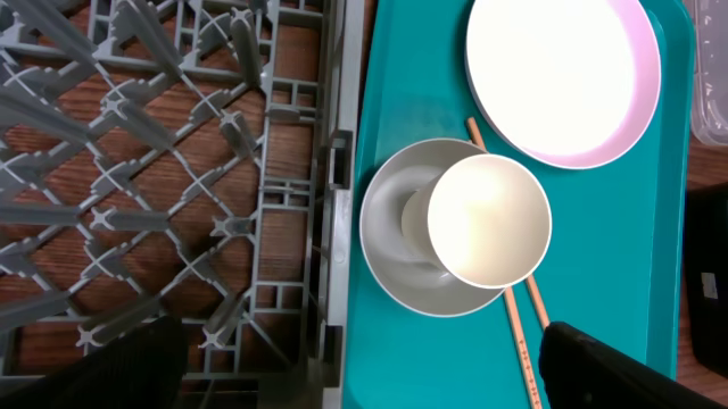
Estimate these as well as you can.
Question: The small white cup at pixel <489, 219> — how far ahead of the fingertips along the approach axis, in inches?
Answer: 4.9

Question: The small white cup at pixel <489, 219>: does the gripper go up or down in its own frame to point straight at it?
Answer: down

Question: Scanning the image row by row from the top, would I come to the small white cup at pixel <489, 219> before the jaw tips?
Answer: yes

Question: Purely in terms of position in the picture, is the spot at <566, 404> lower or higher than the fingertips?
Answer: lower

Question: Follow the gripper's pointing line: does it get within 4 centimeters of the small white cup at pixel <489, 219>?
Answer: no

